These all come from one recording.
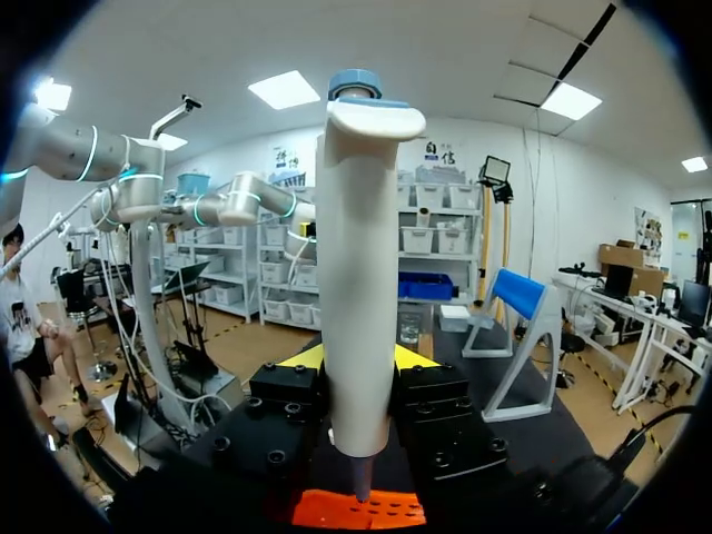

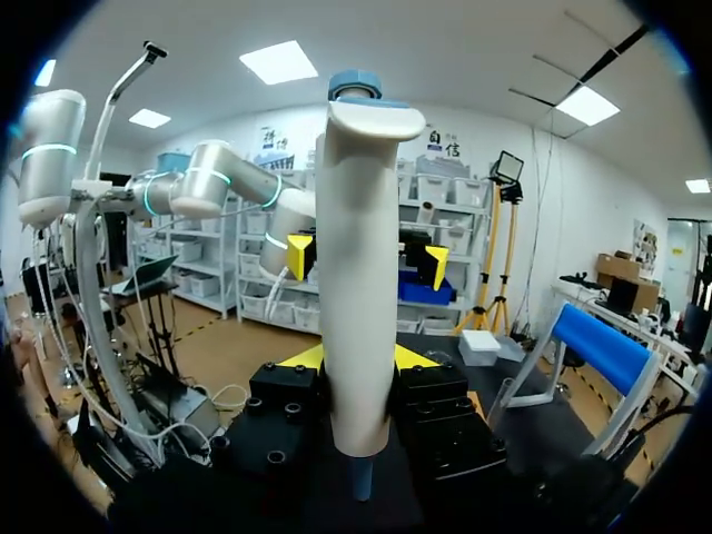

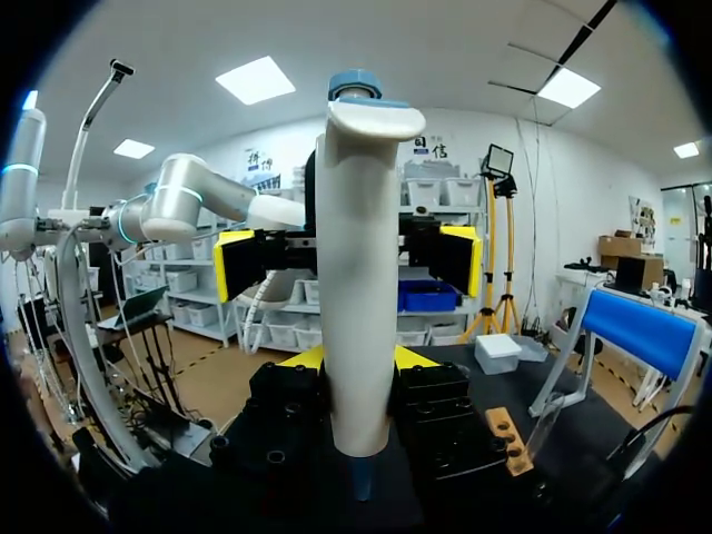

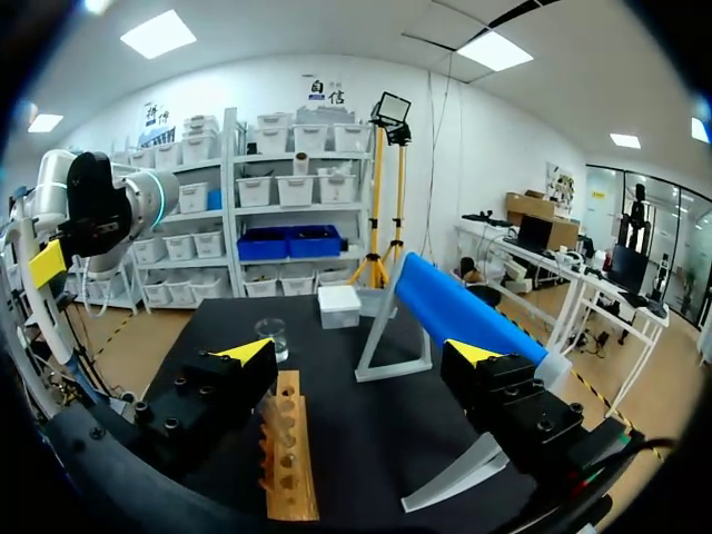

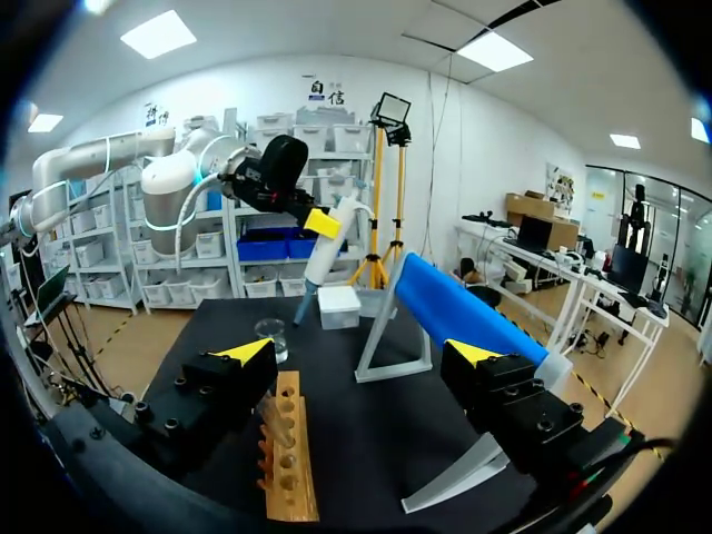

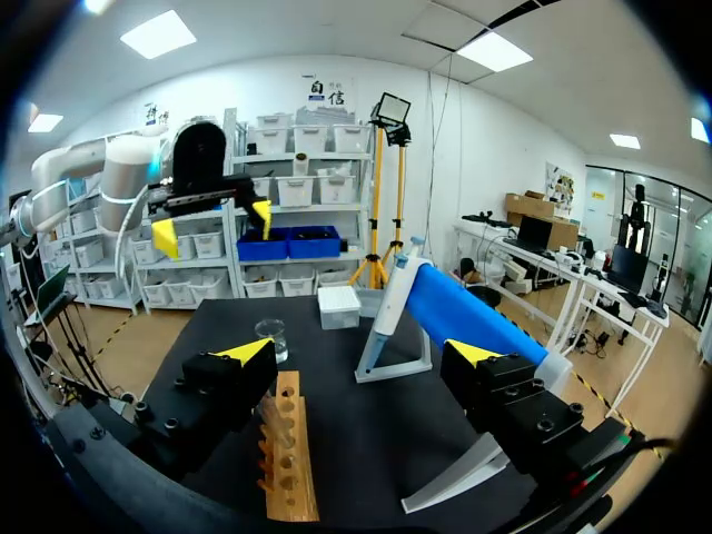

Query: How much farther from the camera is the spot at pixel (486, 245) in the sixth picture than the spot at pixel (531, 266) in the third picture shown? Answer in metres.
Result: 0.67
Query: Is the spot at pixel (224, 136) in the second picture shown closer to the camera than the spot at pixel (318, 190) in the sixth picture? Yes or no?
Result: no
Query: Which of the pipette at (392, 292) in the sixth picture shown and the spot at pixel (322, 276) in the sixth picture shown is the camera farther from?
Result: spot at pixel (322, 276) in the sixth picture shown
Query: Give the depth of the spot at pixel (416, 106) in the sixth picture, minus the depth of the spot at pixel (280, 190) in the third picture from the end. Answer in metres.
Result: 0.56
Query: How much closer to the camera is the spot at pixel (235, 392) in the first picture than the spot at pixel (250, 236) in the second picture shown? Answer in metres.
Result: 1.13
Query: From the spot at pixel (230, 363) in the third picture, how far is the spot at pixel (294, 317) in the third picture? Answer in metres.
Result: 0.82
